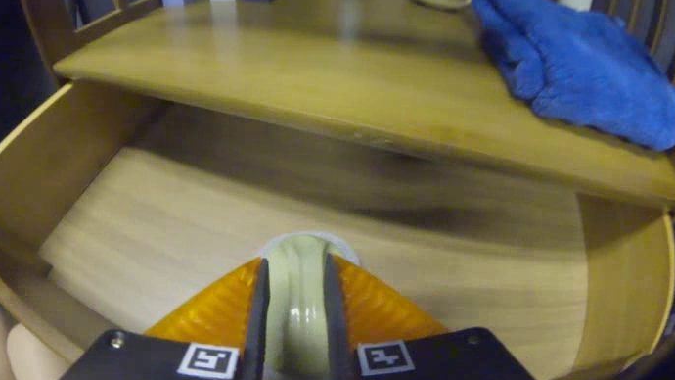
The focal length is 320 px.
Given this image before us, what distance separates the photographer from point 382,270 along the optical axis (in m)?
0.226

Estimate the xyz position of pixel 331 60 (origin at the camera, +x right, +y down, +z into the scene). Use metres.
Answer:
(-0.003, -0.097, 0.195)

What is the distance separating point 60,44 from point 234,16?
0.172 m

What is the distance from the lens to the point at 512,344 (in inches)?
7.35

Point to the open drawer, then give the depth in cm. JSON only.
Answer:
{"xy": [76, 170], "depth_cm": 22.5}

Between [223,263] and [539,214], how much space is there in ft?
0.911

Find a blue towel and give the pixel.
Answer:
[575, 63]

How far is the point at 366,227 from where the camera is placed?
0.249m

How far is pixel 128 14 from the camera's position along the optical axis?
233mm

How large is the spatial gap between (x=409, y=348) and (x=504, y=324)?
179mm

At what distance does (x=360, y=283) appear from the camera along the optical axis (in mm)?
124

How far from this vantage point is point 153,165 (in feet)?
0.897

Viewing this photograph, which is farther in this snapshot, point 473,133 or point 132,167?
point 132,167

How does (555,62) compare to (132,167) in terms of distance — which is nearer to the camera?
(555,62)

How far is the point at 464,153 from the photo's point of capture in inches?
5.91

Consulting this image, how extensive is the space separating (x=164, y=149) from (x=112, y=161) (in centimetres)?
6.2

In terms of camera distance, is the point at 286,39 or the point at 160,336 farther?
the point at 286,39

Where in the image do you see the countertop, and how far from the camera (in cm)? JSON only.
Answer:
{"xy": [301, 63], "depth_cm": 19.0}

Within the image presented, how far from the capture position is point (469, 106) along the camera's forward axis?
17.1cm

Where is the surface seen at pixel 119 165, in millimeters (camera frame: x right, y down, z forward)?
(-217, -21, 269)
